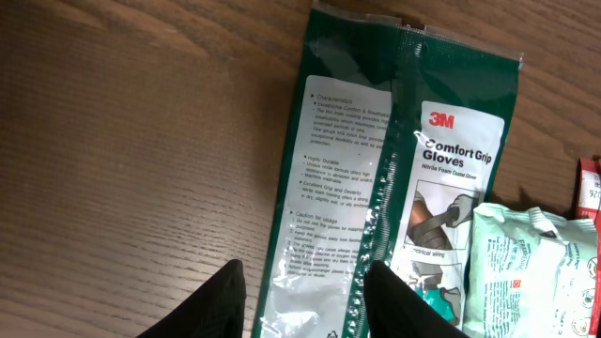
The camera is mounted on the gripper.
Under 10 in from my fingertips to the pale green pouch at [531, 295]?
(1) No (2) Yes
(2) Yes

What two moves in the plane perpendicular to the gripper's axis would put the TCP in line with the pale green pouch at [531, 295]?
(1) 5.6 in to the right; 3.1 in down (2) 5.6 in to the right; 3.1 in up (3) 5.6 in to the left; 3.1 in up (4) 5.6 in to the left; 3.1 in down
(1) 5.6 in to the right; 3.1 in down

